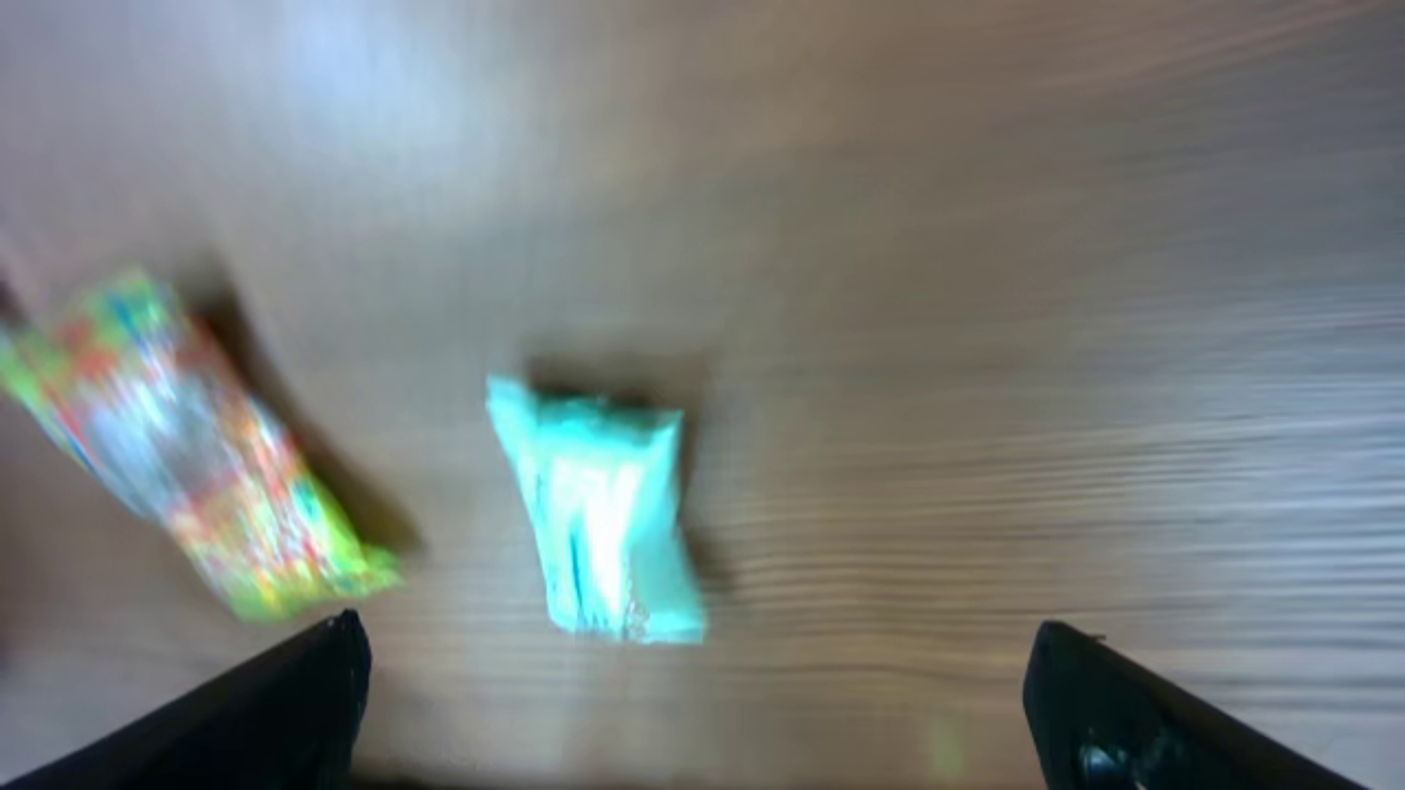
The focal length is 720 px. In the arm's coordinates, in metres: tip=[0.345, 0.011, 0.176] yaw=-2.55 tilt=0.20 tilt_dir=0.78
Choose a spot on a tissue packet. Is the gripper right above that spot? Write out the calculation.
Tissue packet: at (593, 450)
Spot straight below the gripper: (800, 255)
Offset right in the image ≈ -0.081 m
Offset up in the image ≈ -0.084 m
Image right, in the arm's axes = (cos(yaw), sin(yaw)) = (cos(-2.55), sin(-2.55)) = (-0.830, -0.558)
Image up, in the arm's axes = (-sin(yaw), cos(yaw)) = (0.558, -0.830)
Move = offset right · image right + offset up · image up = -0.081 · (-0.830, -0.558) + (-0.084) · (0.558, -0.830) = (0.020, 0.115) m
New position = tip + move = (0.345, 0.011) + (0.020, 0.115) = (0.365, 0.126) m
Length of the move = √(0.020² + 0.115²) = 0.117 m
Lined up (within 0.02 m)? 0.117 ≥ 0.02, so no
